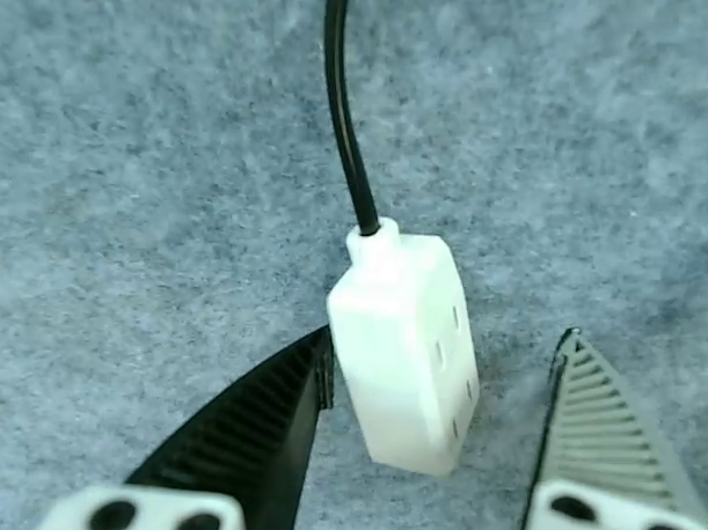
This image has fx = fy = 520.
Query: Tell me how far into the scene the spot at (319,350) sits, measured from the camera. Answer in inches. Return JSON.
Result: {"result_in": 4.8}
Query: Which one's nearer, the spot at (70,372) or the spot at (328,378)? Return JSON.
Result: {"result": "spot at (328,378)"}
Query: Identify the one closer to the camera: the spot at (374,168) or the spot at (247,478). Return JSON.
Result: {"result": "spot at (247,478)"}
Query: From where this photo was taken, how far away is the spot at (444,169)? Answer in inches. Return JSON.
Result: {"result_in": 4.3}
